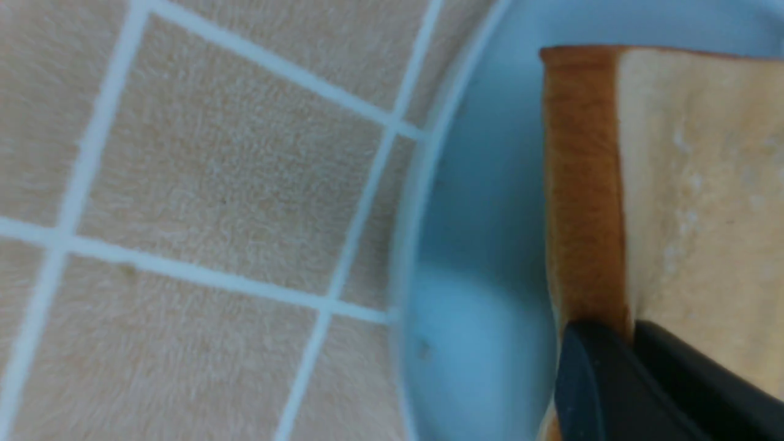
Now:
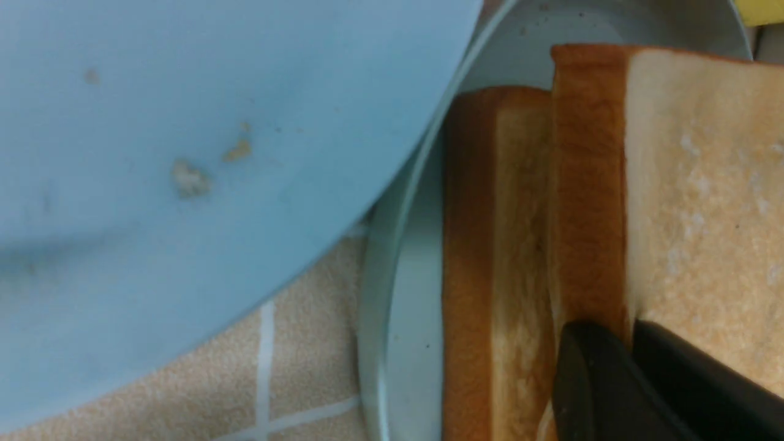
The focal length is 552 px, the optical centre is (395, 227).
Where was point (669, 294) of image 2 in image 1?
moved
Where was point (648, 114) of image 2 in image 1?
moved
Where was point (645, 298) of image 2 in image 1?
moved
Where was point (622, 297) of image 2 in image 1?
moved
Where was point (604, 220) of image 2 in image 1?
moved
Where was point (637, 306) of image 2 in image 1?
moved
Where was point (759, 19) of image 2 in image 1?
out of view
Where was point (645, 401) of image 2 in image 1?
on the gripper
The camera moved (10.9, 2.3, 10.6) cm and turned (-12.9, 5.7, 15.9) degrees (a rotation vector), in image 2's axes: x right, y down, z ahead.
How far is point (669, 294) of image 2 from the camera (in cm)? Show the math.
In image 1: it moved, so can't triangulate
Estimated depth ≈ 12.1 cm
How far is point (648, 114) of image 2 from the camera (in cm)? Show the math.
In image 1: it moved, so can't triangulate
Estimated depth ≈ 10.4 cm
